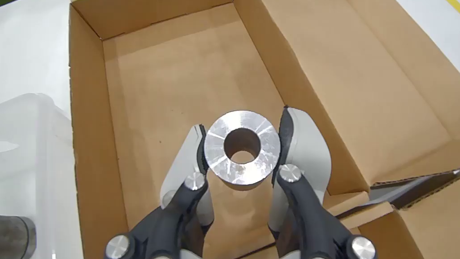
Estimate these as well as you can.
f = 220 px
The vertical direction in the picture that takes the cardboard box seen at (168, 51) to the silver metal bushing is down.
The horizontal direction the cardboard box seen at (168, 51) must move in the image to reach the silver metal bushing is right.
depth from camera, the cardboard box seen at (168, 51) vs the silver metal bushing: farther
